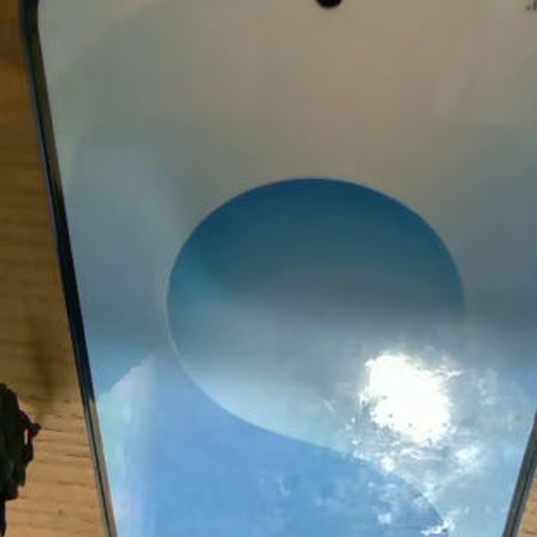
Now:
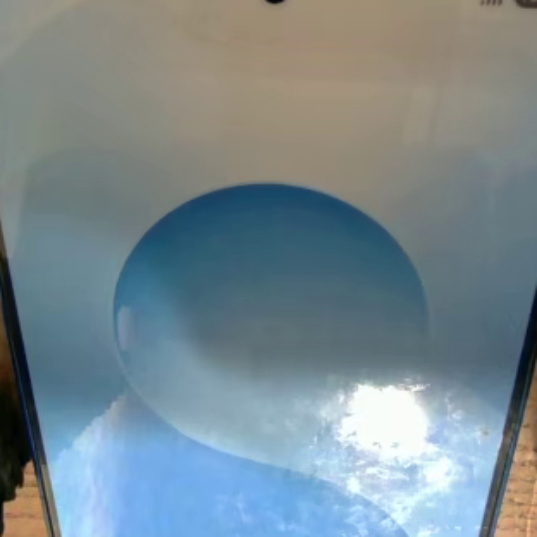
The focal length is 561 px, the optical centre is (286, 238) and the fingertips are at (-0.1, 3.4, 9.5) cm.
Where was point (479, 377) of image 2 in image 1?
[513, 365]
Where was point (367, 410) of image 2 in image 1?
[402, 393]
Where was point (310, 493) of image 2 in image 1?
[347, 470]
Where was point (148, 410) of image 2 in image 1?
[193, 385]
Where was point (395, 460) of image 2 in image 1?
[428, 441]
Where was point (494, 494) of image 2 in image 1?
[524, 478]
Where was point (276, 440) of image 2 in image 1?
[314, 419]
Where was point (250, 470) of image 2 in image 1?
[289, 447]
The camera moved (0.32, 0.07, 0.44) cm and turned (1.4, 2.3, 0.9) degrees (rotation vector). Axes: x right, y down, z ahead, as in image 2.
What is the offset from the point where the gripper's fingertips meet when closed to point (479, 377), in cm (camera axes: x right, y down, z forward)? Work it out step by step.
Match in image 1: (513, 365)
Lens distortion: small, but the parallax is too slight for a reliable depth
Depth by eye ≈ 8.0 cm
Right of the camera = (x - centre x) × depth / focal length = (479 - 286) × 8.0 / 561 = 2.8 cm
Down from the camera = (y - centre y) × depth / focal length = (377 - 238) × 8.0 / 561 = 2.0 cm
From the fingertips = (right, down, depth) - fingertips = (2.8, 2.0, 8.0) - (-0.1, 3.4, 9.5) = (2.9, -1.4, -1.5) cm
Would the fingertips close on that exact spot? no
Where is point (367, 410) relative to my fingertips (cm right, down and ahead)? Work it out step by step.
Match in image 1: (402, 393)
Lens distortion: small
Corrected for the turn = (402, 393) rotated by (-1.4, -2.3, -0.9) degrees = (382, 405)
Disparity in x = 382 - 367 = 15 px
Pixels from centre = 382 - 286 = 96 px
Depth = (focal length × move right - pixels from centre × move ahead) / disparity = (561 × 0.32 - 96 × 0.44) / 15 = (179.52 - 42.24) / 15 = 137.28 / 15 = 9.2 cm
Right of the camera = (x - centre x) × depth / focal length = (367 - 286) × 9.2 / 561 = 1.3 cm
Down from the camera = (y - centre y) × depth / focal length = (410 - 238) × 9.2 / 561 = 2.8 cm
From the fingertips = (right, down, depth) - fingertips = (1.3, 2.8, 9.2) - (-0.1, 3.4, 9.5) = (1.4, -0.6, -0.3) cm
Would the fingertips close on that exact spot? yes
